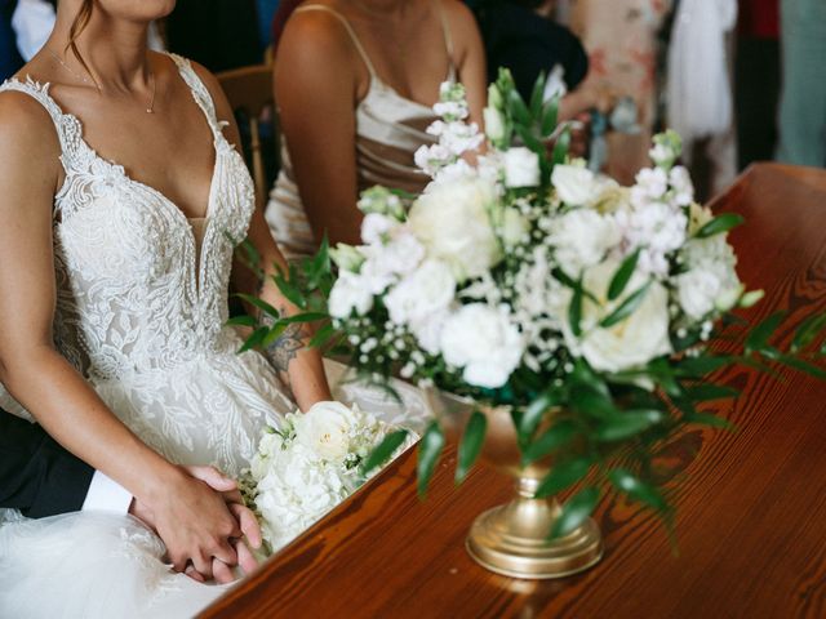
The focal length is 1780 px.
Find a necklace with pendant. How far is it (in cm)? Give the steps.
Pixel: (98, 87)
Endpoints: (47, 50), (154, 97)
Size in pixels = sqrt((154 - 47)^2 + (97 - 50)^2) = 117 px
Physical size: about 15.2 cm
Distance from the camera = focal length * physical size / size in pixels = 1780 * 15.2 / 117 = 231.2 cm
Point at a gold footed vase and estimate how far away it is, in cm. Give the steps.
Pixel: (524, 513)
Endpoints: (436, 390), (559, 577)
Size in pixels = sqrt((559 - 436)^2 + (577 - 390)^2) = 224 px
Physical size: about 22.2 cm
Distance from the camera = focal length * physical size / size in pixels = 1780 * 22.2 / 224 = 176.4 cm
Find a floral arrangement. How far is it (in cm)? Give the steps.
Pixel: (311, 467)
Endpoints: (258, 515), (369, 414)
Size in pixels = sqrt((369 - 258)^2 + (515 - 414)^2) = 150 px
Physical size: about 17.3 cm
Distance from the camera = focal length * physical size / size in pixels = 1780 * 17.3 / 150 = 205.3 cm
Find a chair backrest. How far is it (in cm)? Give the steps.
Pixel: (253, 110)
Endpoints: (247, 67), (265, 203)
Size in pixels = sqrt((265 - 247)^2 + (203 - 67)^2) = 137 px
Physical size: about 22.6 cm
Distance from the camera = focal length * physical size / size in pixels = 1780 * 22.6 / 137 = 293.6 cm
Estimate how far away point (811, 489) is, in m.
1.927
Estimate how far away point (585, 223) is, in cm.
161.4
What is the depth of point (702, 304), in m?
1.632
